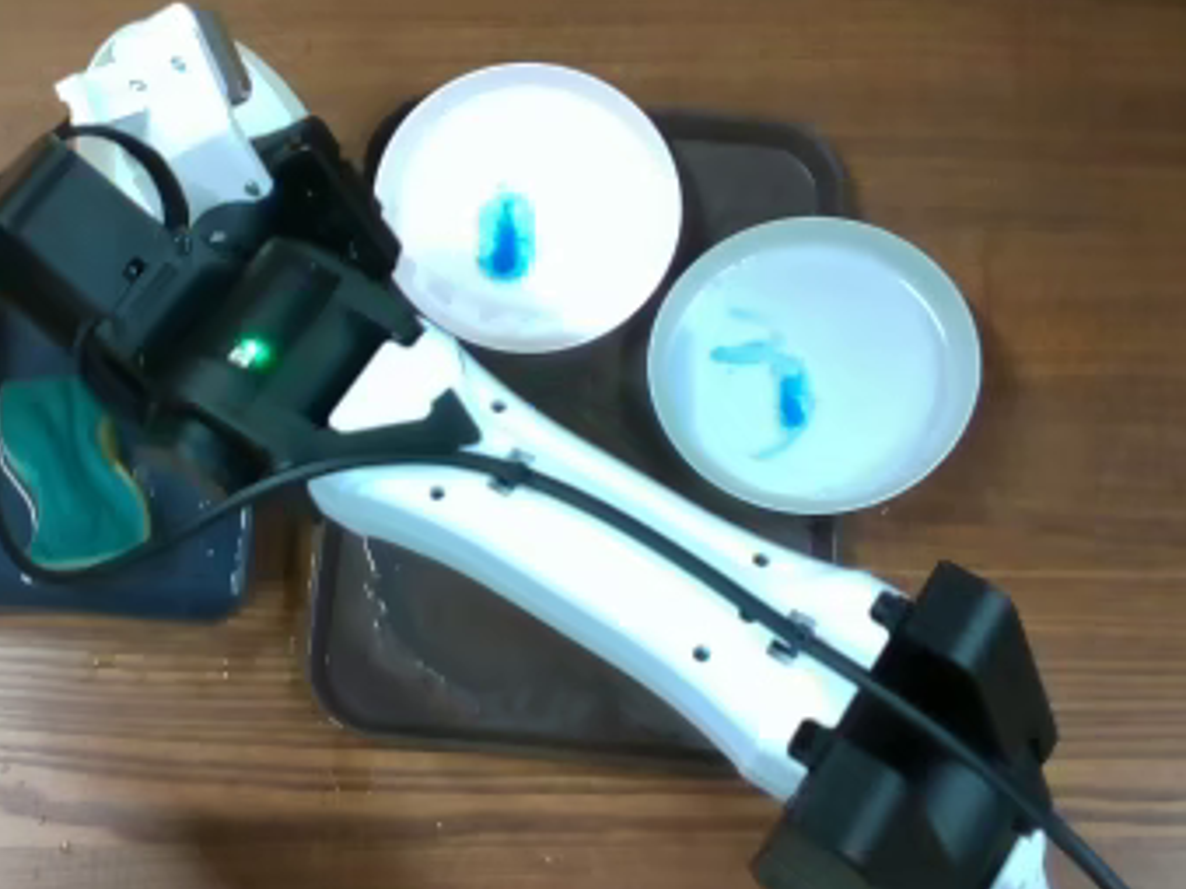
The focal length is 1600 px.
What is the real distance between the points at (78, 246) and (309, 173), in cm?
12.6
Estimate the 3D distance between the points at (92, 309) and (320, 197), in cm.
12.6
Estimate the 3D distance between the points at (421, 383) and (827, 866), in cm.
18.6
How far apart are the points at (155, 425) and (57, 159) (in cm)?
9.5
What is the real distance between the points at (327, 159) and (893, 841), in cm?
33.4
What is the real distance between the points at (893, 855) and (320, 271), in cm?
24.7
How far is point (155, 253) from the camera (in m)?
0.547
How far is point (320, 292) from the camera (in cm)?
51.1
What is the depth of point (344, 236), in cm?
64.7
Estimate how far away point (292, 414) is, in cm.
49.6
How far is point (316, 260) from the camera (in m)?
0.516
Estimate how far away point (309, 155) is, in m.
0.625
